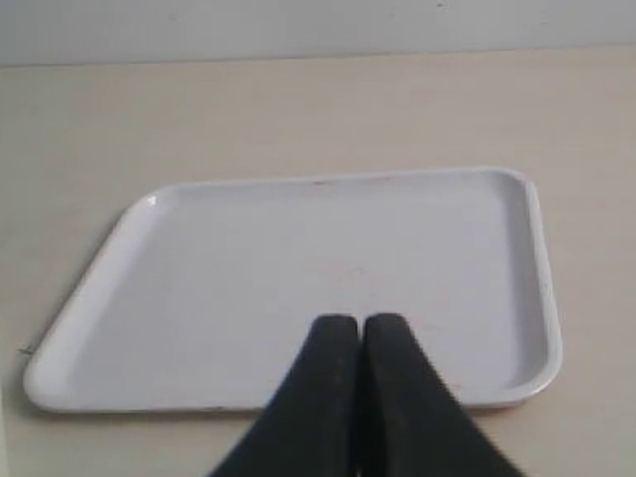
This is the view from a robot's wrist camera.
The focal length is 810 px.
- depth of the spot at pixel 392,71 (centimetres): 67.1
- depth of the spot at pixel 599,115 (centimetres): 55.8
- depth of the spot at pixel 625,279 (centimetres): 41.8
